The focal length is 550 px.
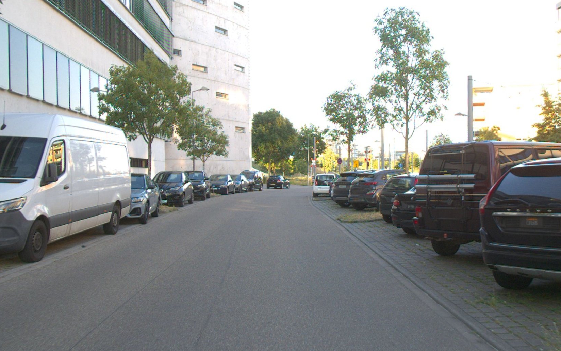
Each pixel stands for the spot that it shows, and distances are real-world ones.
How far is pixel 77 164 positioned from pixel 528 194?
836 centimetres

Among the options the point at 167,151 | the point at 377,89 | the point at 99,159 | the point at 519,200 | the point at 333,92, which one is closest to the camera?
the point at 519,200

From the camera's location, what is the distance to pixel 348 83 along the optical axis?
3424 centimetres

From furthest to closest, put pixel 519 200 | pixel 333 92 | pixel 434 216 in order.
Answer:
pixel 333 92, pixel 434 216, pixel 519 200

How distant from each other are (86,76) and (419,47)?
15840mm

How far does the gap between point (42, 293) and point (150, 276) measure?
1.60m

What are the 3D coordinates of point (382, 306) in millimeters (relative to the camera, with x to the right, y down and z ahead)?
(1219, 1480, 6514)

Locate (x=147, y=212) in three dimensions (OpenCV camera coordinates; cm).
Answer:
(-394, 104, 1634)

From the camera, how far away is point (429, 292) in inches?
286

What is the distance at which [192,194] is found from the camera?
27622 mm

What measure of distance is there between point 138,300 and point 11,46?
15.6 m

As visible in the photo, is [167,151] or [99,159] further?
[167,151]

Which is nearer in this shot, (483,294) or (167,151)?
(483,294)

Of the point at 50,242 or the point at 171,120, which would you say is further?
the point at 171,120

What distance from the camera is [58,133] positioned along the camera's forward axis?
10.2m

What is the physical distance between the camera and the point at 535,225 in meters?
6.16

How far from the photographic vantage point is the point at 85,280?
781 centimetres

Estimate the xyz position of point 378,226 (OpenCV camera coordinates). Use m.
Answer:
(2.77, 1.37, 15.38)

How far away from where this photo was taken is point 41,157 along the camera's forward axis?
1051 cm

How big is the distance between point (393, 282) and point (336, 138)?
26.7 m

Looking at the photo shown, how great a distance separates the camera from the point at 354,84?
34.4 meters

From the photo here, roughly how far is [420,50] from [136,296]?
49.3 ft

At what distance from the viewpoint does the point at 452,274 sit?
8.24m
